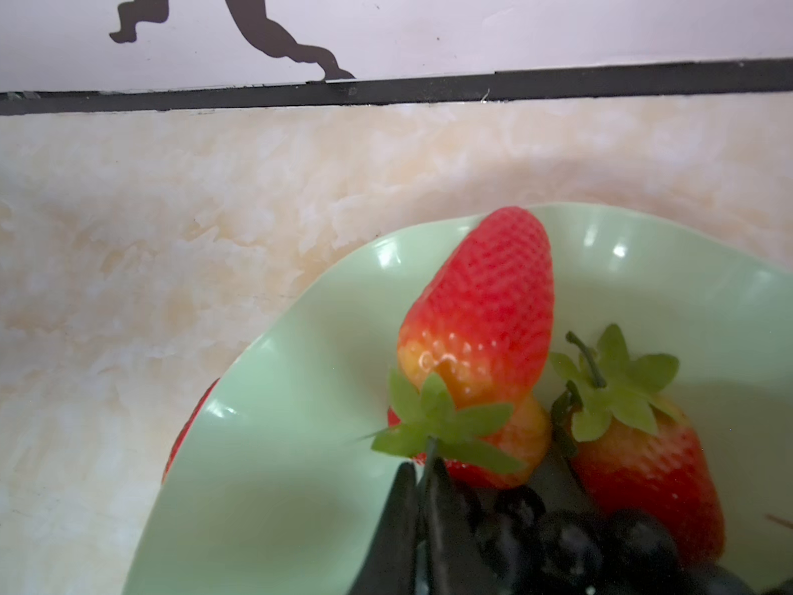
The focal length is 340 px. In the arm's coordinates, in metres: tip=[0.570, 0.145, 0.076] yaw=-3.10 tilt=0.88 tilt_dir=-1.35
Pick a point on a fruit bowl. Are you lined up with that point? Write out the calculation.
Fruit bowl: pixel (791, 386)
Spot straight below the gripper: (415, 477)
Gap right in the picture ≈ 0.103 m
Gap up in the picture ≈ 0.021 m
Picture right, in the arm's axes = (cos(yaw), sin(yaw)) = (cos(-3.10), sin(-3.10)) = (-0.999, -0.042)
Picture up, in the arm's axes = (-sin(yaw), cos(yaw)) = (0.042, -0.999)
Move = gap right × picture right + gap up × picture up = 0.103 × (-0.999, -0.042) + 0.021 × (0.042, -0.999) = (-0.102, -0.025) m
Goal = tip + move = (0.570, 0.145) + (-0.102, -0.025) = (0.468, 0.120) m
Length of the move = √((-0.102)² + (-0.025)²) = 0.105 m
Lined up (within 0.02 m)? 0.105 ≥ 0.02, so no
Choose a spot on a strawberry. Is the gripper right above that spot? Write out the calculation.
Strawberry: pixel (638, 460)
Spot straight below the gripper: (415, 477)
Gap right in the picture ≈ 0.064 m
Gap up in the picture ≈ 0.003 m
Picture right, in the arm's axes = (cos(yaw), sin(yaw)) = (cos(-3.10), sin(-3.10)) = (-0.999, -0.042)
Picture up, in the arm's axes = (-sin(yaw), cos(yaw)) = (0.042, -0.999)
Move = gap right × picture right + gap up × picture up = 0.064 × (-0.999, -0.042) + 0.003 × (0.042, -0.999) = (-0.064, -0.006) m
Goal = tip + move = (0.570, 0.145) + (-0.064, -0.006) = (0.506, 0.139) m
Length of the move = √((-0.064)² + (-0.006)²) = 0.064 m
Lined up (within 0.02 m)? 0.064 ≥ 0.02, so no
